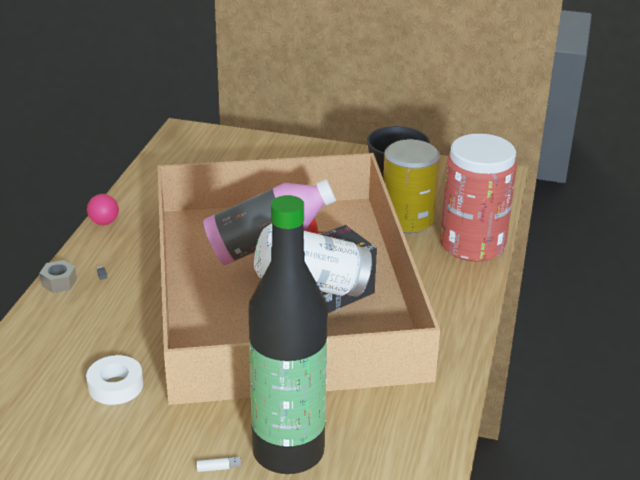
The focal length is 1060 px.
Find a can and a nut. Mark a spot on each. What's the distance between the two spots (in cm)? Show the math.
Can: at (412, 182), depth ≈ 141.2 cm
Nut: at (58, 276), depth ≈ 133.1 cm
Gap in the image plane ≈ 46.6 cm
Depth gap = 141.2 − 133.1 = 8.1 cm
Straight-line distance = √(gap in the image plane² + depth gap²) = √(46.6² + 8.1²) = 47.3 cm
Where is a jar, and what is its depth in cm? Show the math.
Pixel: (478, 197)
Edge pixels: (471, 260), (485, 134)
Apparent size = √((485 − 471)² + (260 − 134)²) = 127 px
Actual size ≈ 16.4 cm
Distance = focal length × actual size / apparent size = 1060 × 16.4 / 127 = 136.9 cm
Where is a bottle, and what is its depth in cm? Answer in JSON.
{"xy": [254, 215], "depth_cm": 129.3}
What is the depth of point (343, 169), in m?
1.497
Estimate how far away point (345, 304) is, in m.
1.315
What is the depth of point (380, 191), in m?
1.437
